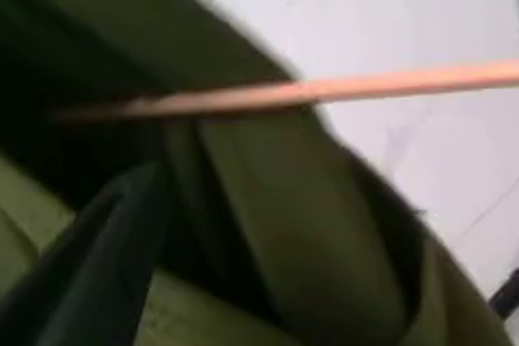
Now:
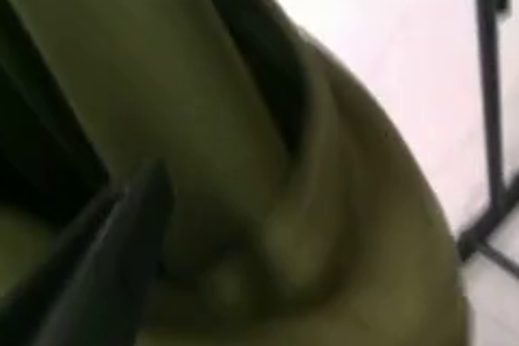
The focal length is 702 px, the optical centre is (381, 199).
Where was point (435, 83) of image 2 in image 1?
[487, 126]
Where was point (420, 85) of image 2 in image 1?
[472, 128]
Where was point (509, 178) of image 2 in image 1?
out of view
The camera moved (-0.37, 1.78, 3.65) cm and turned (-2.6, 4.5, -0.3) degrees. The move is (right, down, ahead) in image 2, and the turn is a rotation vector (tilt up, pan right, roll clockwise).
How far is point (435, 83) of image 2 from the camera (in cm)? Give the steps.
Match in image 1: (487, 126)
Lens distortion: small
With the camera's turn undone = (487, 126) rotated by (2.6, -4.5, 0.3) degrees = (432, 95)
Parallax in y = 95 - 83 = 12 px
Pixels from centre = 95 - 199 = -104 px
Depth = (focal length * move down - pixels from centre * move ahead) / parallax = (702 * 1.78 - (-104) * 3.65) / 12 = (1249.56 - (-379.6)) / 12 = 1629.16 / 12 = 135.8 cm
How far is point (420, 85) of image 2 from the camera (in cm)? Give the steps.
Match in image 1: (472, 128)
Lens distortion: small
With the camera's turn undone = (472, 128) rotated by (2.6, -4.5, 0.3) degrees = (417, 97)
Parallax in y = 97 - 85 = 12 px
Pixels from centre = 97 - 199 = -102 px
Depth = (focal length * move down - pixels from centre * move ahead) / parallax = (702 * 1.78 - (-102) * 3.65) / 12 = (1249.56 - (-372.3)) / 12 = 1621.86 / 12 = 135.2 cm
